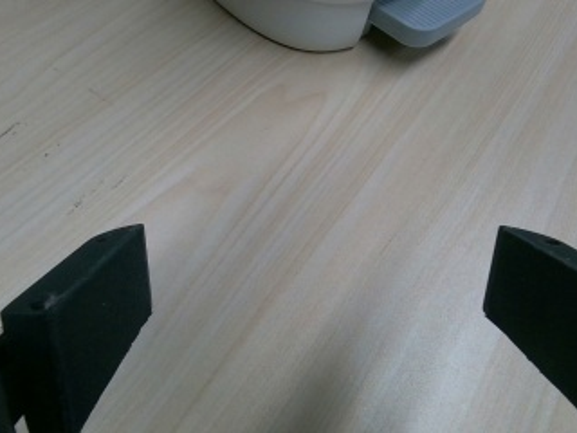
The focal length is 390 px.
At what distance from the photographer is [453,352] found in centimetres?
15.6

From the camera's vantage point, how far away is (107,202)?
174mm

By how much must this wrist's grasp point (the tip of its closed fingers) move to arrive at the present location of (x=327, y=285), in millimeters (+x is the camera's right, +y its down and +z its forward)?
(8, 22, 51)

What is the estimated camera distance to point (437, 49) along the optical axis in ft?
0.788

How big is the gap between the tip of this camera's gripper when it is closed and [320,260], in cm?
5.8

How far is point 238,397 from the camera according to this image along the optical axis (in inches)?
5.63

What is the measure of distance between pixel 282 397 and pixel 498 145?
0.167 metres

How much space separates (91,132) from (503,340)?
209 mm

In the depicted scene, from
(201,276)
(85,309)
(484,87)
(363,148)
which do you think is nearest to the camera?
(85,309)

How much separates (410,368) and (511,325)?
0.070 metres

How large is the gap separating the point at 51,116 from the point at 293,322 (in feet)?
0.513

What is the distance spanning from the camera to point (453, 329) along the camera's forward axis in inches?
6.31

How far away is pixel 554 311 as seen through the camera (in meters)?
0.078

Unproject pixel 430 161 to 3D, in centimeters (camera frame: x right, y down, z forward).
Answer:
(7.2, -2.8, 20.0)

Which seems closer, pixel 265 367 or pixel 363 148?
pixel 265 367

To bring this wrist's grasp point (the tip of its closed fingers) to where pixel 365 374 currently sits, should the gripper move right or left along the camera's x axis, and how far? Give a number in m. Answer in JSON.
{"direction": "right", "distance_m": 0.021}

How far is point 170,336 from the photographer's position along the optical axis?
0.151 m

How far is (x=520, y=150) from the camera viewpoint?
20.7cm

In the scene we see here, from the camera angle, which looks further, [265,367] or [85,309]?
[265,367]

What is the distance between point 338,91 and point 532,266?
157 millimetres

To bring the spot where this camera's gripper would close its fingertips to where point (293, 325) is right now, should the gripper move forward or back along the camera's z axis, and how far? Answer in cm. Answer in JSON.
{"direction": "forward", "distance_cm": 4.3}

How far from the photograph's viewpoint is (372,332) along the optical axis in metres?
0.157

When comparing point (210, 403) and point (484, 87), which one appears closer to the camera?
point (210, 403)

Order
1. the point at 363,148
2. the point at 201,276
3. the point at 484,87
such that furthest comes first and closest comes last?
the point at 484,87 → the point at 363,148 → the point at 201,276

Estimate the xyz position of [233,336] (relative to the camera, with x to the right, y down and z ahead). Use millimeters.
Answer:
(-22, 47, 153)

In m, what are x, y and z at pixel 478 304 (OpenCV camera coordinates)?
(0.080, 0.037, 0.166)

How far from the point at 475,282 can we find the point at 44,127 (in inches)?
8.47
